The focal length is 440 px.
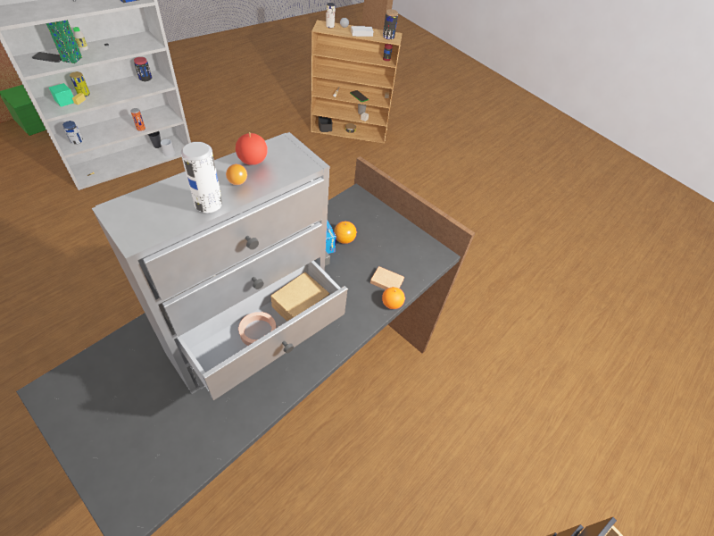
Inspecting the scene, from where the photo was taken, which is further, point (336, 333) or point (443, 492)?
point (443, 492)

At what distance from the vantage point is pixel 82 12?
218.5 cm

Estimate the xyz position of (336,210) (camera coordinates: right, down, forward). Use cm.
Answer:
(-8.0, -23.0, 176.4)

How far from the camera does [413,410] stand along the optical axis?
204.7 centimetres

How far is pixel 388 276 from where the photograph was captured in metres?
1.548

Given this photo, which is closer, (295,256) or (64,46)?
(295,256)

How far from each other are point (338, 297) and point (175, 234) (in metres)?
0.466

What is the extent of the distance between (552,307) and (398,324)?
3.057ft

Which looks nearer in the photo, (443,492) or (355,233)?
(355,233)

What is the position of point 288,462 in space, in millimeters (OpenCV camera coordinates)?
(-287, 816, 1857)

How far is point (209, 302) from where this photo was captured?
1.009 meters

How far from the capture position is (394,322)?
7.427 feet

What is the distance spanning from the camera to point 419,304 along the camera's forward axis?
202.0 centimetres

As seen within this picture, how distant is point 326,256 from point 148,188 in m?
0.729

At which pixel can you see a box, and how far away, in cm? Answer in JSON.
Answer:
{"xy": [386, 279], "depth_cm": 153.9}

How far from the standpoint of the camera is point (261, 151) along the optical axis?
3.103 ft

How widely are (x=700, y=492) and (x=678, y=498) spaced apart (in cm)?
11.2

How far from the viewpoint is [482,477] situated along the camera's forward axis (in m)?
1.887

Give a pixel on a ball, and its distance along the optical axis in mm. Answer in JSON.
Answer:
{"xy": [236, 174], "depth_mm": 904}

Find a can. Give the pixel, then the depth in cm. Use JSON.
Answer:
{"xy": [202, 176], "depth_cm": 80.3}
